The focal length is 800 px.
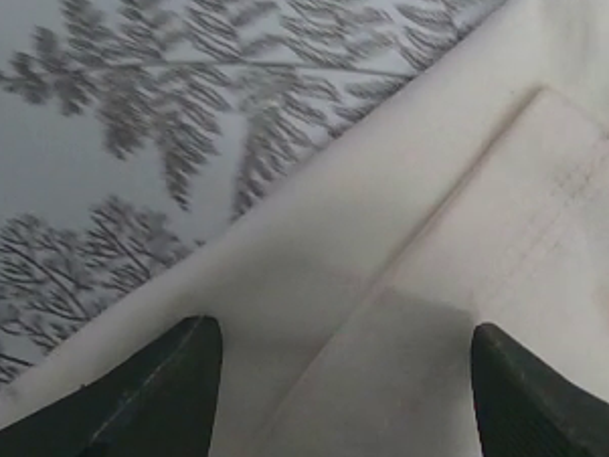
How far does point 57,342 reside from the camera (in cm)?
14.8

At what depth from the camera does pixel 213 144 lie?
15.0 cm

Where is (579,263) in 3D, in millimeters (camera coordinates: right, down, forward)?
(58, 7, 164)

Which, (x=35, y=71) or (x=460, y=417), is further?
(x=460, y=417)

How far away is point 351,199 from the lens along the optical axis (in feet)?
0.507

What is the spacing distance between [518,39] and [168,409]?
0.097 metres

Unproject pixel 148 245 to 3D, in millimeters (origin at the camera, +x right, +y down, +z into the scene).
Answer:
(-29, 3, 149)

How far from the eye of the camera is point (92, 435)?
0.296ft

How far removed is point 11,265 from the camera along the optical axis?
0.475 feet

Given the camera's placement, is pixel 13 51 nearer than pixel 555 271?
Yes

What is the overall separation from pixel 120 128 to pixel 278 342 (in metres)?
0.052

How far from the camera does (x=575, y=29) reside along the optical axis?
157mm

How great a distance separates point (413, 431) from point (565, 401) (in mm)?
67

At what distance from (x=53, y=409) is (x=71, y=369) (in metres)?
0.050

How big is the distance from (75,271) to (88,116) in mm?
28

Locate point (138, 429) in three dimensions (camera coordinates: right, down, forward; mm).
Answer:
(-21, 25, 99)

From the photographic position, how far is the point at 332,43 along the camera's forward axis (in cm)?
15.2

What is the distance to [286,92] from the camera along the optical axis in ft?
0.497

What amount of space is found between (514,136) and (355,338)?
5.2 centimetres

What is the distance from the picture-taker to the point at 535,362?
11.6 cm
